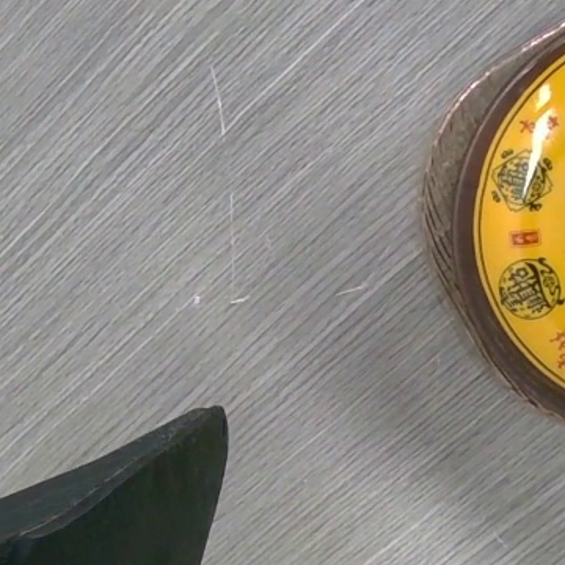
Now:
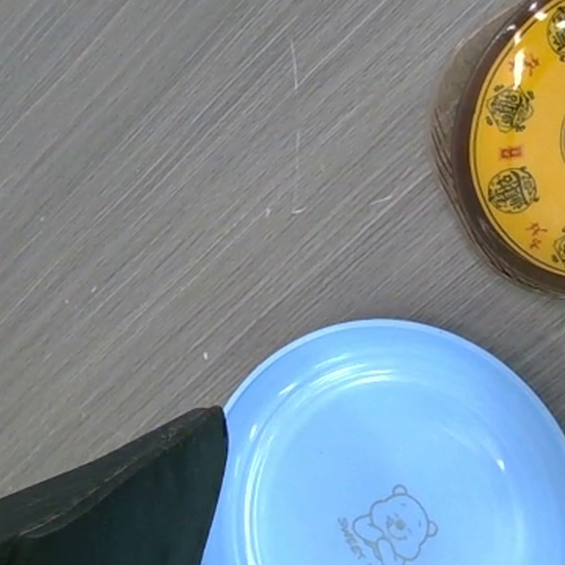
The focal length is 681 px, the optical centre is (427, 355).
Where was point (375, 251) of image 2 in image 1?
[348, 356]
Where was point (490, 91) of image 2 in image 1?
[497, 157]
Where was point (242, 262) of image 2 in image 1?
[165, 366]
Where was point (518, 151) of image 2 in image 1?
[535, 237]
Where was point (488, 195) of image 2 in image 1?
[499, 293]
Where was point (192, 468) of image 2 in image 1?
on the gripper
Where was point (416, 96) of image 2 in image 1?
[392, 154]
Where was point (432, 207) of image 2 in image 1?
[421, 301]
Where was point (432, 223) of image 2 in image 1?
[421, 321]
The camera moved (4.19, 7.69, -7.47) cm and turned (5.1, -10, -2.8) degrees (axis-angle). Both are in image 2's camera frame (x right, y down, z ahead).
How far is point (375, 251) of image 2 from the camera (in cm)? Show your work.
Same point in image 1: (348, 356)
Lens distortion: small
Without the rotation = (348, 356) rotated by (-5.1, 10, 2.8) degrees = (466, 416)
Disparity in y = 416 - 251 = 165 px
Pixels from centre = 416 - 355 = 61 px
Depth = (focal length * move down - pixels from centre * move ahead) / disparity = (681 * 7.69 - 61 * (-7.47)) / 165 = (5236.89 - (-455.67)) / 165 = 5692.56 / 165 = 34.5 cm
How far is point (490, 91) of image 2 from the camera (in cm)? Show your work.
Same point in image 1: (497, 157)
Lens distortion: small
Without the rotation = (497, 157) rotated by (-5.1, 10, 2.8) degrees = (626, 222)
Disparity in x = 626 - 490 = 136 px
Pixels from centre = 626 - 427 = 199 px
Depth = (focal length * move right - pixels from centre * move ahead) / disparity = (681 * 4.19 - 199 * (-7.47)) / 136 = (2853.39 - (-1486.53)) / 136 = 4339.92 / 136 = 31.9 cm
